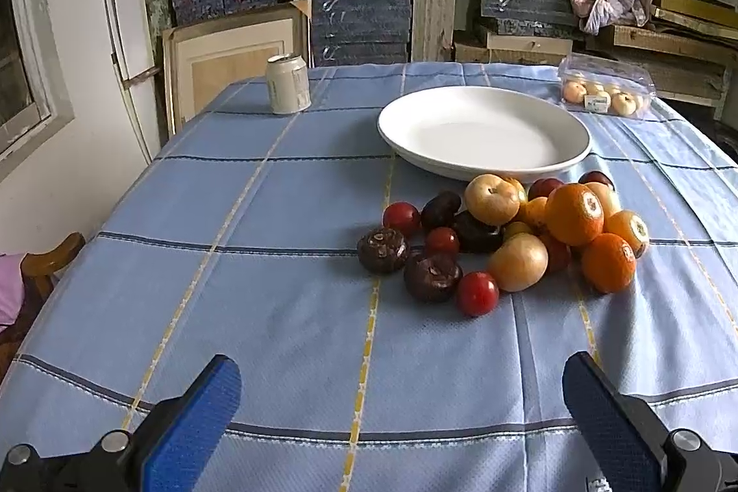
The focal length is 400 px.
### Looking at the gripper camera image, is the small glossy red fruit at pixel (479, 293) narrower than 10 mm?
No.

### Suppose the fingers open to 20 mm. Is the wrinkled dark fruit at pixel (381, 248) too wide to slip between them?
Yes.

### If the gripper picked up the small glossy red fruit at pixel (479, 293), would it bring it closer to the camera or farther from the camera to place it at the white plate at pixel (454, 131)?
Farther.

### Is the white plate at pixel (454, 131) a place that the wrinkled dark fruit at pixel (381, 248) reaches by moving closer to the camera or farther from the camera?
Farther.

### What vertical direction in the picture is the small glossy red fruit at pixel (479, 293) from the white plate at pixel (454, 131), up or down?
Down.

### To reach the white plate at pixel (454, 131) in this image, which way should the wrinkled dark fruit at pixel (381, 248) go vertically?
Up.

